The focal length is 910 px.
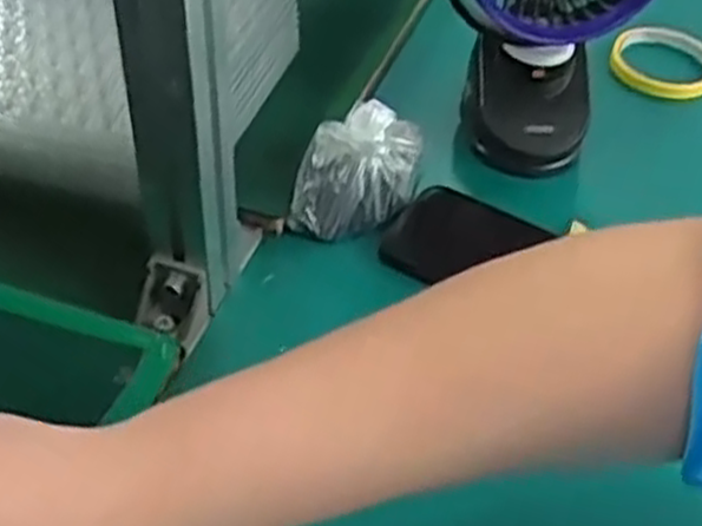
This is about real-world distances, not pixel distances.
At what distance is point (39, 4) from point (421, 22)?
0.941ft

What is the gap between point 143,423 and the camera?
0.927 ft

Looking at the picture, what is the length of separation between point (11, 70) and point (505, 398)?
46.4cm

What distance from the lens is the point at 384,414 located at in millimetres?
287

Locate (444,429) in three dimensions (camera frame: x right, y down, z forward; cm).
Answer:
(2.9, 5.3, 28.6)

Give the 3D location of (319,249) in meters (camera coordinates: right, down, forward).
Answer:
(-0.021, -0.008, 0.581)

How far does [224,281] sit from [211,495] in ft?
1.02

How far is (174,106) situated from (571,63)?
0.31 m

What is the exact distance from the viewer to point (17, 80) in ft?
2.00

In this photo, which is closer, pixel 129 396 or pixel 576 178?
pixel 129 396

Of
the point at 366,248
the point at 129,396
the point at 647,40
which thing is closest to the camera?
the point at 129,396

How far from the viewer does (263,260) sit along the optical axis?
0.59 metres

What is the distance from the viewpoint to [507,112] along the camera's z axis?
65.4 cm

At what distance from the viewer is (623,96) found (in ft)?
2.43

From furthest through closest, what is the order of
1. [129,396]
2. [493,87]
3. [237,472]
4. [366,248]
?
[493,87] → [366,248] → [129,396] → [237,472]

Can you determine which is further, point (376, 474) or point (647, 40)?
point (647, 40)

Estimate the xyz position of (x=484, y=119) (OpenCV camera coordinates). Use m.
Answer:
(0.094, -0.101, 0.652)

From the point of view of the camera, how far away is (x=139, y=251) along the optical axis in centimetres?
57.9

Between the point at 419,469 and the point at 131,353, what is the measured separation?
0.27 metres

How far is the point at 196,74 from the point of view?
44.3 centimetres

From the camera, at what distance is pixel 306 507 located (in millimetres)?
278

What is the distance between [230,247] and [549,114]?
255 millimetres

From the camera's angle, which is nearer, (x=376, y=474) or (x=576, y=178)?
(x=376, y=474)
